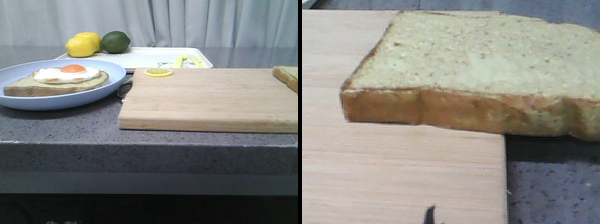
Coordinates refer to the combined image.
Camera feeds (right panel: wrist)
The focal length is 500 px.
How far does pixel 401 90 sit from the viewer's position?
23.8 cm

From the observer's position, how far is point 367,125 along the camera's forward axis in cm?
24.6

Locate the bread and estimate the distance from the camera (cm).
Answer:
(495, 71), 25.9 cm

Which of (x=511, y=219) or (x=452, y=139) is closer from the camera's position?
(x=511, y=219)

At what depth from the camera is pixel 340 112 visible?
25.6cm

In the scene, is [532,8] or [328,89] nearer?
[328,89]

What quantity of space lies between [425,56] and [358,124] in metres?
0.056

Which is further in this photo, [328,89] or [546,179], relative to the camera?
[328,89]

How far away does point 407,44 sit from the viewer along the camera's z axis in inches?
11.43

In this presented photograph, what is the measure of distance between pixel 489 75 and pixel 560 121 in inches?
1.68

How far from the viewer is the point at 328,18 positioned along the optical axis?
0.373 metres

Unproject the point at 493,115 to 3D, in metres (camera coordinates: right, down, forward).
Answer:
(0.020, 0.001, 0.236)

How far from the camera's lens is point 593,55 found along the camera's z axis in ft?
0.916

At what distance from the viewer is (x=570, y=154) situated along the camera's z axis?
0.254m

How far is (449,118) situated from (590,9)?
25.0 centimetres

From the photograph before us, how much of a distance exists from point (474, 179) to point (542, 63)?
89 millimetres

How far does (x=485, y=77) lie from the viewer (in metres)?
0.253

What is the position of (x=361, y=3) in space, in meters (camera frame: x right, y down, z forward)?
(-0.082, -0.099, 0.456)
